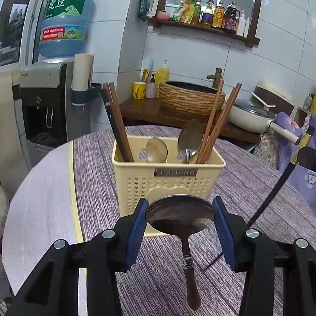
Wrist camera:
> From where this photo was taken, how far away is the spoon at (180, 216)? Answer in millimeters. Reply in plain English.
The camera is 108 mm from the spoon at (180, 216).
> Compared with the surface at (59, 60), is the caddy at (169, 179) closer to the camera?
yes
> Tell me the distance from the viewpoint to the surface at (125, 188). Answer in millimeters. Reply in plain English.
208 mm.
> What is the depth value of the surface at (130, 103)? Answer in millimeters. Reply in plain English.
It's 949 mm away.
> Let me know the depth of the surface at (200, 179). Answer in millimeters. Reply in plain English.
The depth is 215 mm.
